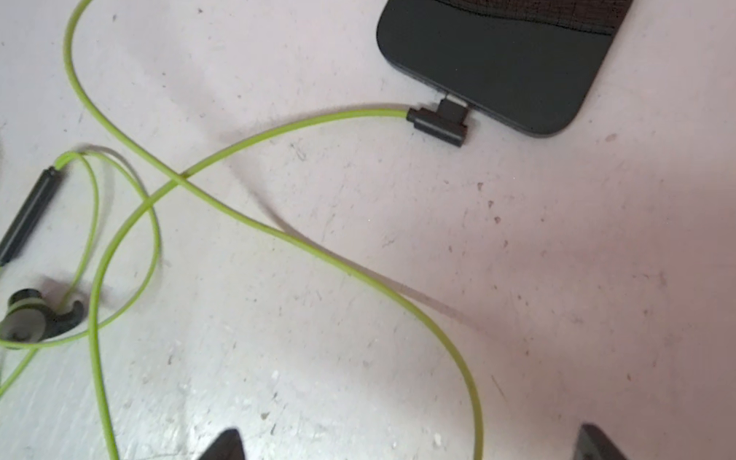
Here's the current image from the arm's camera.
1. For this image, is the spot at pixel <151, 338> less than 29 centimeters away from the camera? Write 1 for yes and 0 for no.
1
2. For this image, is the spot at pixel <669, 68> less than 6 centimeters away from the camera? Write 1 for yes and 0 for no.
0
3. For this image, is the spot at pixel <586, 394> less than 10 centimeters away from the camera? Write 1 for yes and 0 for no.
0
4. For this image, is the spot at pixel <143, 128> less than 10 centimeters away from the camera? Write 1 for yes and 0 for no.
0
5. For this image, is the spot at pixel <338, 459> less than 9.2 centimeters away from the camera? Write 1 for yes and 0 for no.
0
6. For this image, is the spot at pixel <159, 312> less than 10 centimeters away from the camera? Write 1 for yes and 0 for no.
0
